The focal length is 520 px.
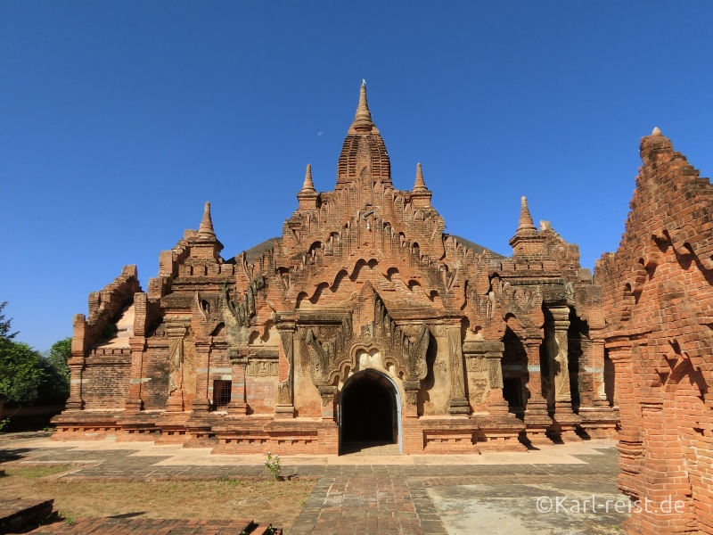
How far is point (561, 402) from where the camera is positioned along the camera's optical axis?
21.1m

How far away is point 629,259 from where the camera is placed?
9195 mm

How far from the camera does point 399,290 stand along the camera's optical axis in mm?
18750

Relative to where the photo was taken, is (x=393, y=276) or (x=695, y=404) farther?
(x=393, y=276)

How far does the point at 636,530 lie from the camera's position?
8273mm

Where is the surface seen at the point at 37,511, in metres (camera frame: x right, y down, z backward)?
(-6.01, 4.60, -9.73)

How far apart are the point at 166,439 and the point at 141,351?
4462mm

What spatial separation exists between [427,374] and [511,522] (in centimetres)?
762

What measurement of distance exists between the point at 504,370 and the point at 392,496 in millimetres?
10637

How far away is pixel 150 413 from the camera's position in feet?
73.7

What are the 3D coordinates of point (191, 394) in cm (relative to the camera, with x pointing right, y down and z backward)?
(-717, 551, -2238)

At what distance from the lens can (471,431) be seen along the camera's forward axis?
17.1 m

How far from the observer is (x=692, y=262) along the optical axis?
7773mm

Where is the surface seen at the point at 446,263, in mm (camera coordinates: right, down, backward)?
(3474, -154, -19812)

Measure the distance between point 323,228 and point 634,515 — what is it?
15.5 metres

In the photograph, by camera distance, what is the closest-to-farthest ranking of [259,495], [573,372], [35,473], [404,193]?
1. [259,495]
2. [35,473]
3. [573,372]
4. [404,193]

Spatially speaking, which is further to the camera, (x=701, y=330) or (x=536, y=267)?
(x=536, y=267)

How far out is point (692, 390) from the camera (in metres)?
7.92

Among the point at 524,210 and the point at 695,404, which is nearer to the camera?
the point at 695,404

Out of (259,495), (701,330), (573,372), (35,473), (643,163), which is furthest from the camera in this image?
(573,372)

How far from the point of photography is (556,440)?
2036 centimetres

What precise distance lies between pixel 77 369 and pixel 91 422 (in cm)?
279

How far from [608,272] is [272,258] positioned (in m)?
13.4
